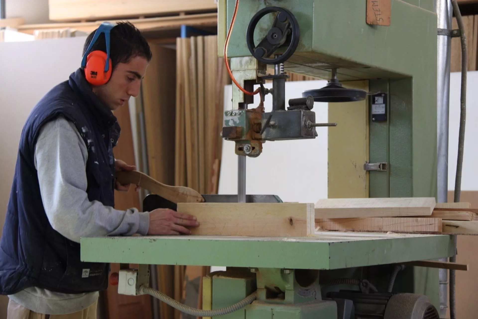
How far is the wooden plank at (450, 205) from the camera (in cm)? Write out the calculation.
Endpoints: (435, 205), (471, 205)
True size ≈ 11.9 cm
Size in the image = 471 - 435 = 36 px
Focal length ≈ 1400 px
Depth = focal length · true size / size in the image = 1400 · 11.9 / 36 = 462.8 cm
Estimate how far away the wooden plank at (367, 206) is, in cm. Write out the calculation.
Endpoints: (314, 208), (435, 206)
True size ≈ 39.3 cm
Size in the image = √((435 - 314)² + (208 - 206)²) = 121 px
Depth = focal length · true size / size in the image = 1400 · 39.3 / 121 = 454.7 cm
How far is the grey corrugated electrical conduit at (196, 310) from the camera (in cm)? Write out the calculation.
Endpoints: (140, 291), (256, 297)
True size ≈ 33.4 cm
Size in the image = √((256 - 140)² + (297 - 291)²) = 116 px
Depth = focal length · true size / size in the image = 1400 · 33.4 / 116 = 403.1 cm
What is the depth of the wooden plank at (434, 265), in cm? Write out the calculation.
Endpoints: (400, 263), (468, 269)
True size ≈ 22.0 cm
Size in the image = √((468 - 400)² + (269 - 263)²) = 68 px
Depth = focal length · true size / size in the image = 1400 · 22.0 / 68 = 452.9 cm
